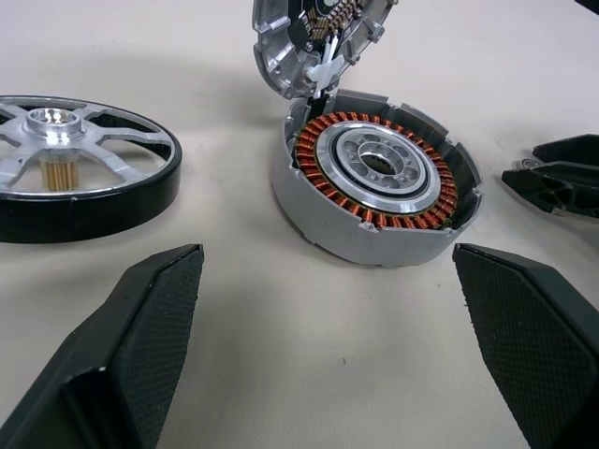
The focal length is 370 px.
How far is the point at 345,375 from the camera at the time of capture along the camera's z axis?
125 millimetres

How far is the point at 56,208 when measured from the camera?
10.3 cm

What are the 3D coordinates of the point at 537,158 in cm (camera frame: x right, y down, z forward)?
(15.9, -4.5, 24.5)

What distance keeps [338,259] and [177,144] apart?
3.14 inches

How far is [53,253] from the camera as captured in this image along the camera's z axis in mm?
127

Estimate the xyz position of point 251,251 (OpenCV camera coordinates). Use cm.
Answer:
(-1.9, 1.0, 14.7)

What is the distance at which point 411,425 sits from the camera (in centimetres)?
11.9

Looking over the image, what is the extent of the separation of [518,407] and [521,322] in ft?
0.06

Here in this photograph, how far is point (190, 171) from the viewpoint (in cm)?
16.6

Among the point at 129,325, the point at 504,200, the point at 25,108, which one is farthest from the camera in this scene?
the point at 504,200

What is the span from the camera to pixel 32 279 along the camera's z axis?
0.394ft

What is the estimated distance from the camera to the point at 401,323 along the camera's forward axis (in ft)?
0.47

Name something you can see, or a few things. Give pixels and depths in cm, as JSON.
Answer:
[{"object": "dull grey ribbed lid", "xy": [313, 38], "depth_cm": 15.7}, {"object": "round motor housing", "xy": [374, 183], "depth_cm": 15.5}]

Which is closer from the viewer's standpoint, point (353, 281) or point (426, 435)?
point (426, 435)

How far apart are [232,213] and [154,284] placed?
0.287 ft

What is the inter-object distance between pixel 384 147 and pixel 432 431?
0.390 feet

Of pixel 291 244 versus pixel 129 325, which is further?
pixel 291 244

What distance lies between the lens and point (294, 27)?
14.5 centimetres
